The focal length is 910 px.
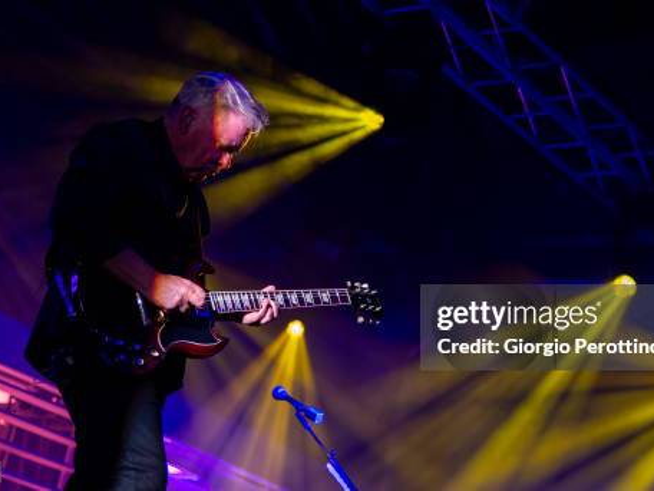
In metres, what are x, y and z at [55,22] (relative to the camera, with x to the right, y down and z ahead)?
(-2.05, -1.68, 6.92)

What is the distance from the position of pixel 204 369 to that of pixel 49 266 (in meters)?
7.99

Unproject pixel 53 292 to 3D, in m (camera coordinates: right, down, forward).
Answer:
(-0.75, 0.13, 2.52)

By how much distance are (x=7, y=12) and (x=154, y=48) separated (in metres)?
1.08

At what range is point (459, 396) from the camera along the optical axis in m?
9.92

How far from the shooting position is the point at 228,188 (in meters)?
8.69

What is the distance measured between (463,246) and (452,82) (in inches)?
103

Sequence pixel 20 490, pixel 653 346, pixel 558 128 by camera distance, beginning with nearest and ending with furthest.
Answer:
pixel 20 490 < pixel 558 128 < pixel 653 346

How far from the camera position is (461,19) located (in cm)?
654

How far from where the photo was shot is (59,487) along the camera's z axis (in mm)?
6228

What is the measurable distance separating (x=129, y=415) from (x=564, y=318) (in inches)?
283

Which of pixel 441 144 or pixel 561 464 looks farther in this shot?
pixel 561 464

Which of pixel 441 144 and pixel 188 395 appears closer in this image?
pixel 441 144

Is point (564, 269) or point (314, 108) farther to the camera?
point (564, 269)

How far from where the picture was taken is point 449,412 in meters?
9.94

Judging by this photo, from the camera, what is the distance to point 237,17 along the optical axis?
22.6 ft

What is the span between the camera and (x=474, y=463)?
980cm

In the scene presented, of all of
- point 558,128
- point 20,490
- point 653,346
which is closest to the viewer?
point 20,490

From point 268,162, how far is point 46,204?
7.02 ft

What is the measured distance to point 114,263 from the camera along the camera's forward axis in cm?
249

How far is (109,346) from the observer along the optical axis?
98.1 inches

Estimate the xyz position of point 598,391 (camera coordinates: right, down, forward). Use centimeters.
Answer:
(284, 152, 950)

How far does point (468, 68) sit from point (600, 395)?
4199mm
